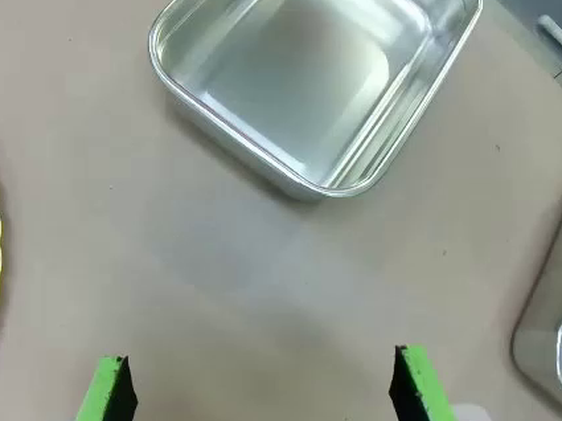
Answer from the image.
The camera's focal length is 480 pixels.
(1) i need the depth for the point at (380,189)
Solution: 27.7 cm.
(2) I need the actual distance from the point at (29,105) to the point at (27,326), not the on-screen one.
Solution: 12.5 cm.
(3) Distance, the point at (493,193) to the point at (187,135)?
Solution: 19.7 cm.
